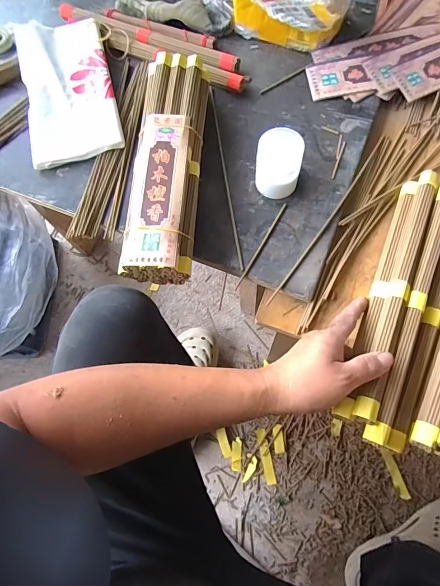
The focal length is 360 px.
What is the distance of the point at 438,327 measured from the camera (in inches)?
15.94

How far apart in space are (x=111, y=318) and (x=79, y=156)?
0.263 metres

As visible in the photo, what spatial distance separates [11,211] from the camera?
2.438 ft

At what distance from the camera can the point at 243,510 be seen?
74.1cm

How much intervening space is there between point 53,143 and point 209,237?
10.44 inches

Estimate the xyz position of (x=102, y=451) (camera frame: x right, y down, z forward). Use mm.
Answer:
(-103, 139, 315)

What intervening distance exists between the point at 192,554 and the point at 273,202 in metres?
0.422

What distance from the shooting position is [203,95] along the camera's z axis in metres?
0.492

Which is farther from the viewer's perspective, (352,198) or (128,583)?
(352,198)

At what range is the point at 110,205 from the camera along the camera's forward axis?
0.485 m

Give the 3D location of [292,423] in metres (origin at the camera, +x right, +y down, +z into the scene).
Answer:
(0.159, 0.286, 0.790)

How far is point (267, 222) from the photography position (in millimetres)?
465

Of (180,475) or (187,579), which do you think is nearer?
(187,579)

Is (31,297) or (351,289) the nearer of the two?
(351,289)

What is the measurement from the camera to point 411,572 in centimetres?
56.8

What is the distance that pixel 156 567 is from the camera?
35.2cm

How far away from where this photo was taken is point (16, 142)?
52.1 cm

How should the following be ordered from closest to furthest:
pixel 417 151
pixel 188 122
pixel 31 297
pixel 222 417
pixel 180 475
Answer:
1. pixel 222 417
2. pixel 180 475
3. pixel 188 122
4. pixel 417 151
5. pixel 31 297

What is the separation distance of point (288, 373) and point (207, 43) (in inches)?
20.04

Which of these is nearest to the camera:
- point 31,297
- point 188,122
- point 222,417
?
point 222,417

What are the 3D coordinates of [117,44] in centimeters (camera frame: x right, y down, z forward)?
(-16.1, -39.1, 56.5)

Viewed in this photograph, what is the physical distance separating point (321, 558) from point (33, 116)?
920 millimetres

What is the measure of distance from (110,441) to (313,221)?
0.344 meters
